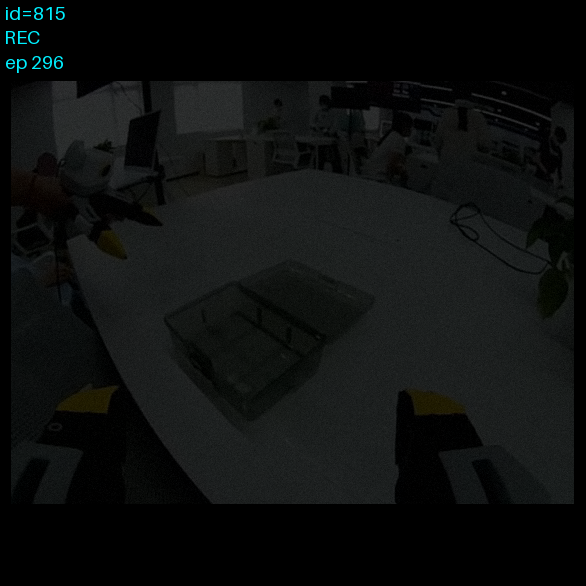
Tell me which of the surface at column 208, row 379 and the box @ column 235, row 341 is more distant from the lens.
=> box @ column 235, row 341
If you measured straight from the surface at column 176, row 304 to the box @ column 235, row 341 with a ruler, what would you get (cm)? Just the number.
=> 12.9
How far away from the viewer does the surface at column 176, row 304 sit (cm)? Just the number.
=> 39.3
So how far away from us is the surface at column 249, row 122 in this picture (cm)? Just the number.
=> 506.5
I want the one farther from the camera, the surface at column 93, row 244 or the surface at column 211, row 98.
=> surface at column 211, row 98
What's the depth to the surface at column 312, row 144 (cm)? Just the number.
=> 321.2
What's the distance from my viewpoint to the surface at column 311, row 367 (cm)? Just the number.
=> 28.5
